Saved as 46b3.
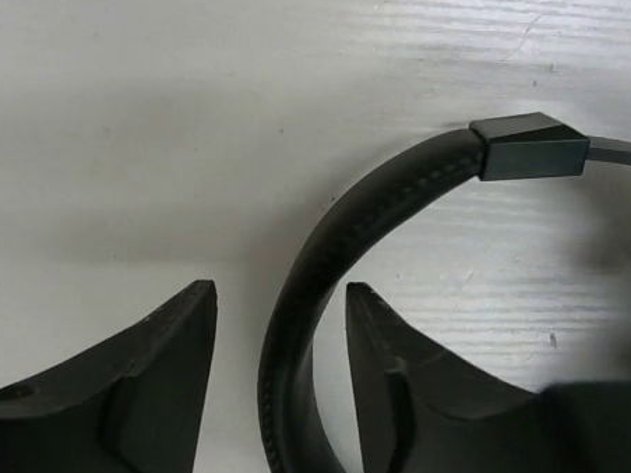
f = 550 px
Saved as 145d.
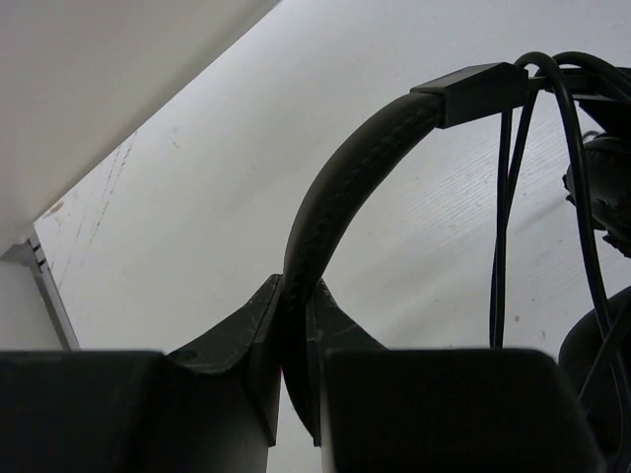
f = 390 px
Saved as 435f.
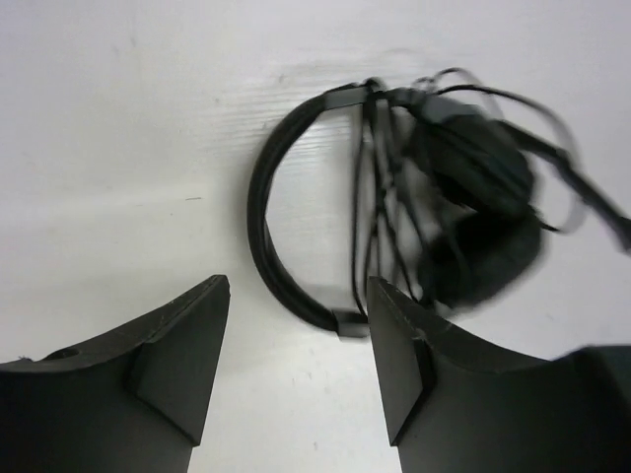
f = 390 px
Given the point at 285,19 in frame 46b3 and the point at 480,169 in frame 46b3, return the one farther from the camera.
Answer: Out of the point at 285,19 in frame 46b3 and the point at 480,169 in frame 46b3, the one further from the camera is the point at 285,19 in frame 46b3.
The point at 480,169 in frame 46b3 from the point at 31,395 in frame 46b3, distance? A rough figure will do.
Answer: The distance separating the point at 480,169 in frame 46b3 and the point at 31,395 in frame 46b3 is roughly 11 cm.
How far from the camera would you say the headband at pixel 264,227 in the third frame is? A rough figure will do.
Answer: Along the camera's viewing axis, the headband at pixel 264,227 in the third frame is 24 cm out.
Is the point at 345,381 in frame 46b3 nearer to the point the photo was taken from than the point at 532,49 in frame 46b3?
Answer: No
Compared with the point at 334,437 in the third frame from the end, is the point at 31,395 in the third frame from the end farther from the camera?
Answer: No
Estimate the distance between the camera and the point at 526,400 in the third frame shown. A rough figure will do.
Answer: The point at 526,400 in the third frame shown is at a depth of 5 cm.
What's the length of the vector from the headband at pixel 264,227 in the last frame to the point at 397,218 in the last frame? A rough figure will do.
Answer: The vector from the headband at pixel 264,227 in the last frame to the point at 397,218 in the last frame has a length of 10 cm.
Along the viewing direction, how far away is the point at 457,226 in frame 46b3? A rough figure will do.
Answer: The distance from the camera to the point at 457,226 in frame 46b3 comes out to 18 cm.
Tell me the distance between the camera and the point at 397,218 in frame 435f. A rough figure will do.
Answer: The picture puts the point at 397,218 in frame 435f at a depth of 29 cm.
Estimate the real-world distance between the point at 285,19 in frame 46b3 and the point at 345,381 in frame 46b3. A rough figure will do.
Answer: The point at 345,381 in frame 46b3 lies at a distance from the point at 285,19 in frame 46b3 of about 13 cm.
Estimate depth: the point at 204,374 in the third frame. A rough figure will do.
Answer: From where the picture was taken, the point at 204,374 in the third frame is about 11 cm away.
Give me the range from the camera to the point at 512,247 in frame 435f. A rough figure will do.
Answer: The z-distance from the camera to the point at 512,247 in frame 435f is 24 cm.
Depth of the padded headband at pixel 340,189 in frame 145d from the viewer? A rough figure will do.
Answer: In camera coordinates, the padded headband at pixel 340,189 in frame 145d has a depth of 11 cm.
